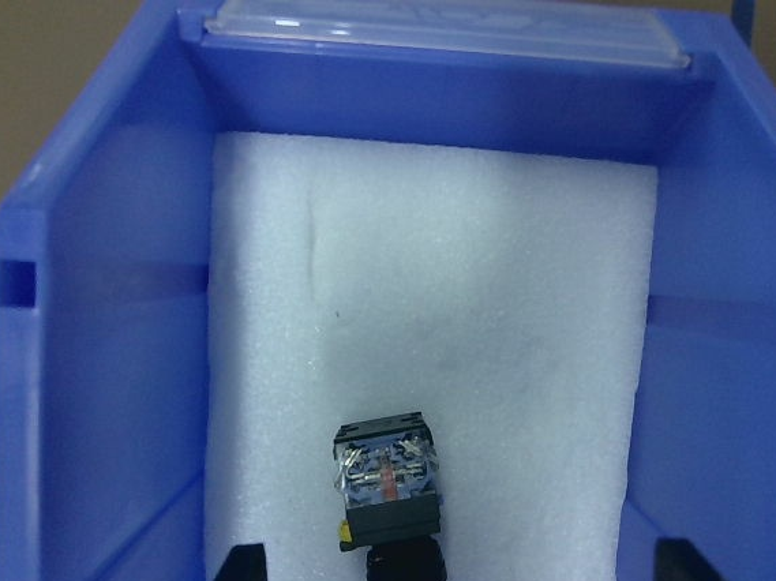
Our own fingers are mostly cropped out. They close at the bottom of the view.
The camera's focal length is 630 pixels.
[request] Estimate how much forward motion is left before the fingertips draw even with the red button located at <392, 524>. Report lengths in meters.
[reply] 0.05 m in the pointing direction.
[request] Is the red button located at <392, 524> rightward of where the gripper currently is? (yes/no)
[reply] No
